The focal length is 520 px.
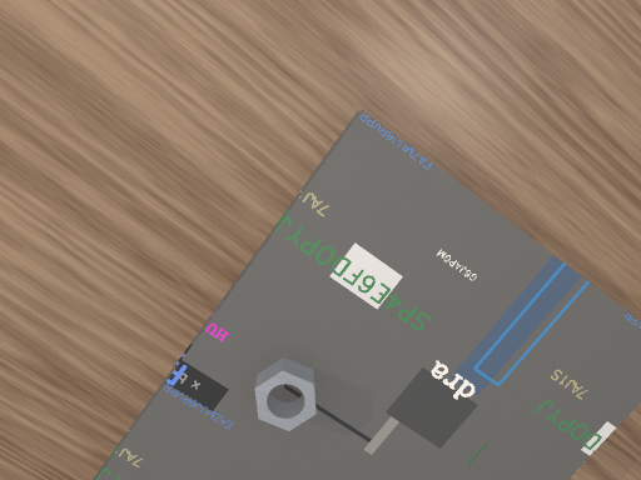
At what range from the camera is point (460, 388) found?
0.497ft

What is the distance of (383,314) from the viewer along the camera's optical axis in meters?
0.146

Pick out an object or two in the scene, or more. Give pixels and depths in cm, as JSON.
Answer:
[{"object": "nut", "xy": [281, 409], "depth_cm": 14.7}, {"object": "book", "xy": [394, 343], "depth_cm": 14.8}]

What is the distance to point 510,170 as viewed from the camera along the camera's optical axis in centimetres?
14.9

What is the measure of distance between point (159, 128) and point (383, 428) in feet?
0.355

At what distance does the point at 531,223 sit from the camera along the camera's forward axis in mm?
153

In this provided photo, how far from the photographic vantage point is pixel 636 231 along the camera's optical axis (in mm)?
154

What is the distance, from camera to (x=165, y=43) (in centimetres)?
14.0

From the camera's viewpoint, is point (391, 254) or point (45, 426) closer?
point (391, 254)

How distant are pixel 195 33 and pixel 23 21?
4.6 cm

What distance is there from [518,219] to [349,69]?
0.066 meters

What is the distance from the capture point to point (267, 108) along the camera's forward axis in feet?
0.472

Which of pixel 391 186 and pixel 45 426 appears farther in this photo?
pixel 45 426

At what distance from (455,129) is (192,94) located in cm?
7.4

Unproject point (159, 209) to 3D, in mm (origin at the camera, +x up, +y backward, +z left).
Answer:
(9, -150, 46)

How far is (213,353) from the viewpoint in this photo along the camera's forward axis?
14.7cm

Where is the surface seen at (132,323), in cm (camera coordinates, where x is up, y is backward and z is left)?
(-2.5, -15.8, 5.7)
